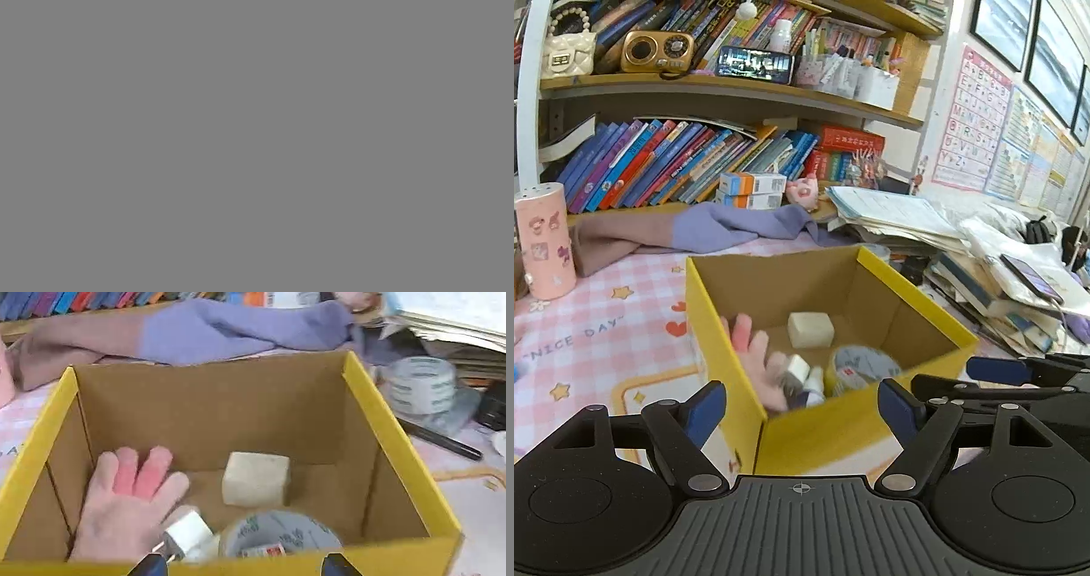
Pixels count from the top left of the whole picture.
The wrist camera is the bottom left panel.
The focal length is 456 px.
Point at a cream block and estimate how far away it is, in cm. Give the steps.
Position in the image: (256, 478)
Endpoints: (222, 478), (287, 483)
Size in the image = sqrt((287 - 222)**2 + (483 - 478)**2) = 65 px
Physical size ~ 5.4 cm
Distance = focal length * physical size / size in the image = 456 * 5.4 / 65 = 37.9 cm
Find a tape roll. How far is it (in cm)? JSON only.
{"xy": [288, 532], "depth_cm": 30.1}
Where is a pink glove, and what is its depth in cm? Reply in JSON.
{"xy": [130, 502], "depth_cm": 37.2}
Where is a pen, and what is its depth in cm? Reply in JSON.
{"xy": [440, 438], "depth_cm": 45.0}
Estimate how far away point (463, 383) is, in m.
0.52
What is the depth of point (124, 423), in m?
0.39
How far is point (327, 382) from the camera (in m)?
0.38
